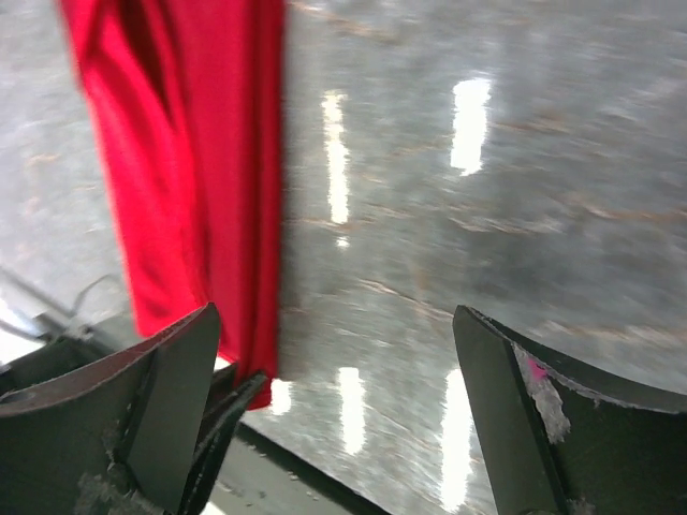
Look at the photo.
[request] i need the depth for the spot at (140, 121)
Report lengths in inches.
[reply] roughly 9.3 inches
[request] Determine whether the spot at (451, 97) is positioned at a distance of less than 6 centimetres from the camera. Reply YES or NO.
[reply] NO
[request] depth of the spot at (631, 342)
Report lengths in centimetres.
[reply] roughly 12.9 centimetres
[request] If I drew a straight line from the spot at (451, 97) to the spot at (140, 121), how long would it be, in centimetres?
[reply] roughly 18.2 centimetres
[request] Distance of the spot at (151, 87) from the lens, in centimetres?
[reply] roughly 21.8 centimetres
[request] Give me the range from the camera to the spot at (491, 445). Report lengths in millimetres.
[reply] roughly 116 millimetres
